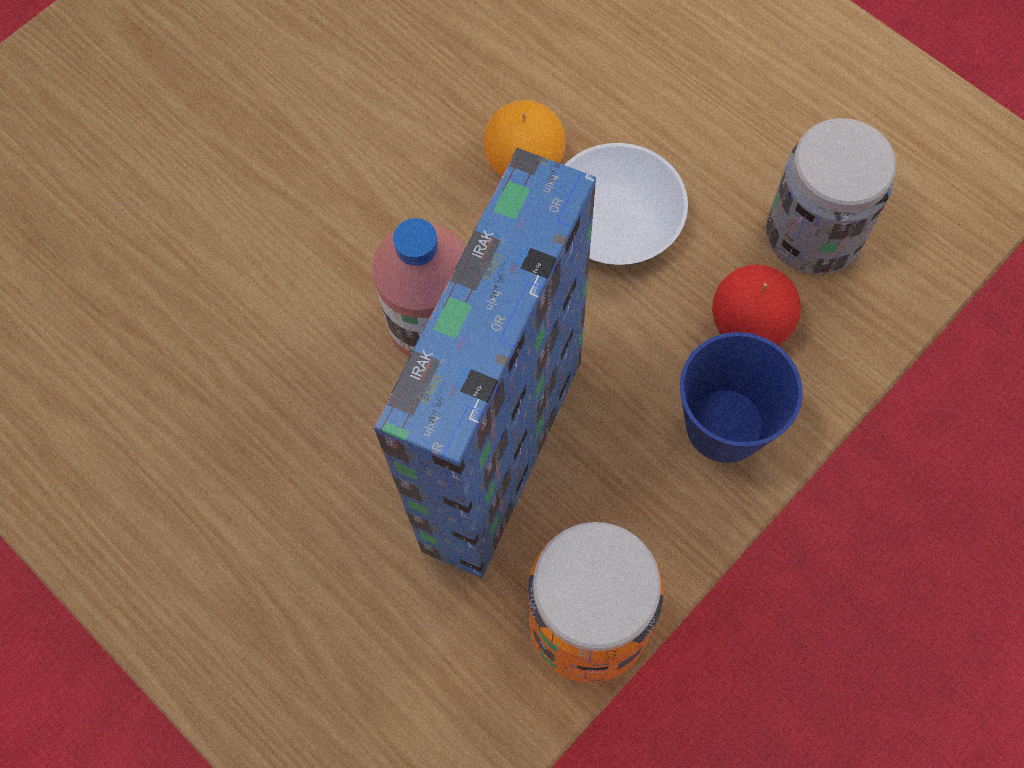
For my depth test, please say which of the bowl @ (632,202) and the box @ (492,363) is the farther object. the bowl
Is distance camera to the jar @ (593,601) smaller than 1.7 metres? yep
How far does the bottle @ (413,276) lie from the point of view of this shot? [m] Approximately 0.849 metres.
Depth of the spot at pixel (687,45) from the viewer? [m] Estimated at 1.056 metres.
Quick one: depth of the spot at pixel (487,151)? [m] Close to 0.977 metres.
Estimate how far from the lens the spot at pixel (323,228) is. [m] About 0.998 metres.
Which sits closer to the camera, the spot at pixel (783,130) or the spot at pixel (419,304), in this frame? The spot at pixel (419,304), by the look of it.
